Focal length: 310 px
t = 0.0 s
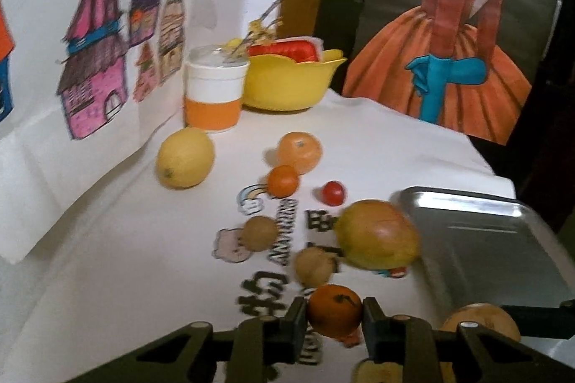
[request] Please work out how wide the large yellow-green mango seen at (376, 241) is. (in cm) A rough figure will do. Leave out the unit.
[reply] 7
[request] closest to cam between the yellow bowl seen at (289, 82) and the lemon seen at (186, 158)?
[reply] lemon
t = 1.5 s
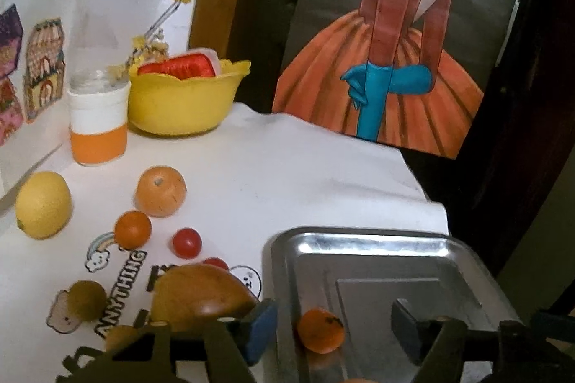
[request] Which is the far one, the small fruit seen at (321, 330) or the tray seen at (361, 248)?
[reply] tray
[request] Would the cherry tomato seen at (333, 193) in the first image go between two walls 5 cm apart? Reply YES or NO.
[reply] YES
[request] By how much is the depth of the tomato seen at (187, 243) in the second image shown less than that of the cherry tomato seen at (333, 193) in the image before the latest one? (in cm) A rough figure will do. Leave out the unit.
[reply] 7
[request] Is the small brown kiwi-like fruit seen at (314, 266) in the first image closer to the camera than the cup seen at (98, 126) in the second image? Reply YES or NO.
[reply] YES
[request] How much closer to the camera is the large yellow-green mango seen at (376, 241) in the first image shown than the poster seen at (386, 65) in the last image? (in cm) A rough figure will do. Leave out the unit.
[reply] 52
